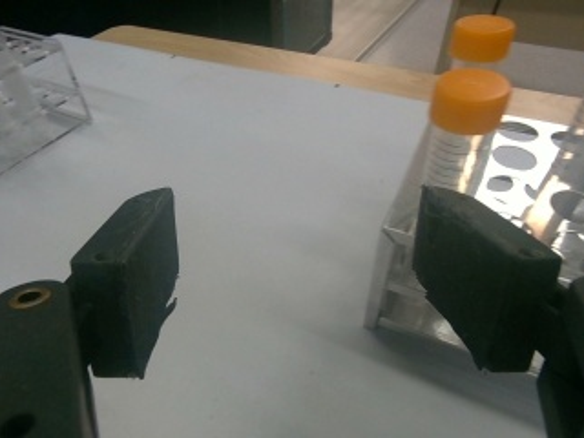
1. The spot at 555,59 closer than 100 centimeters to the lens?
No
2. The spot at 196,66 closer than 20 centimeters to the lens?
No
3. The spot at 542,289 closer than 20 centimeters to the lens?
Yes
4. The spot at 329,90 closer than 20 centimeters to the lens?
No
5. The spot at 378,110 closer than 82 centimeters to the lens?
Yes
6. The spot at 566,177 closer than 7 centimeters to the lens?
No
